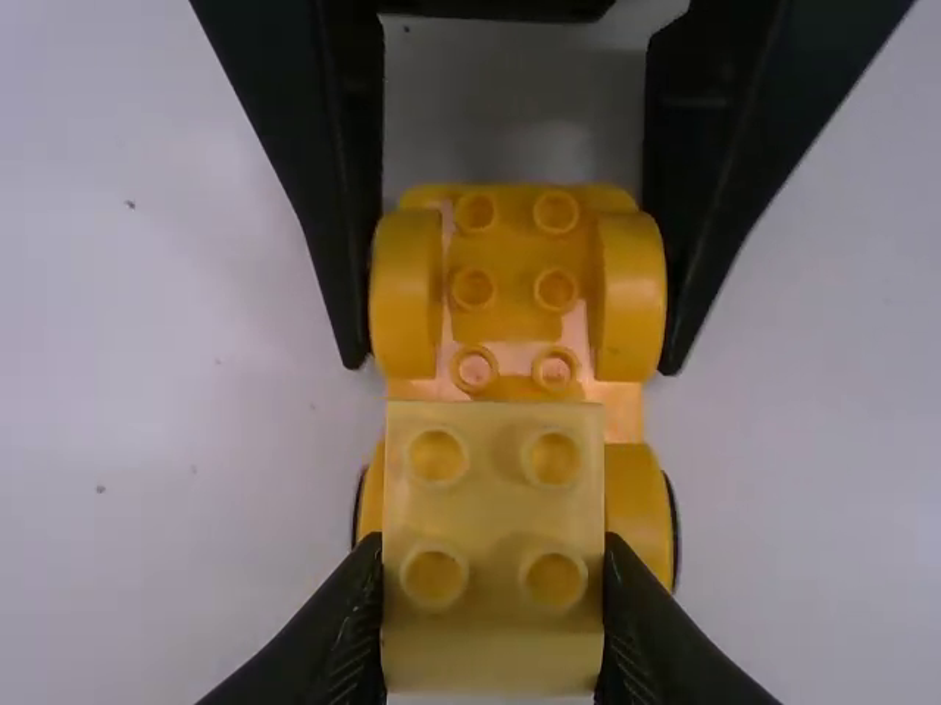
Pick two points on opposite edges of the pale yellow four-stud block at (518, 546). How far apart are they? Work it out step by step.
Physical span ≈ 3.2 cm
Endpoints: (382, 545), (601, 548)
Span in pixels = √((601 - 382)² + (548 - 545)²) = 219 px
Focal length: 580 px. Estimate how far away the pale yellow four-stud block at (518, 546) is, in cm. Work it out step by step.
Distance = focal length × physical span / span in pixels = 580 × 3.2 / 219 = 8.5 cm
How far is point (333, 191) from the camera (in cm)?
9.5
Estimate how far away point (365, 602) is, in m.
0.07
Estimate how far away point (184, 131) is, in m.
0.15
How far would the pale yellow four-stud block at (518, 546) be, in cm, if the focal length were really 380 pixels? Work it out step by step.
Distance = focal length × physical span / span in pixels = 380 × 3.2 / 219 = 5.6 cm
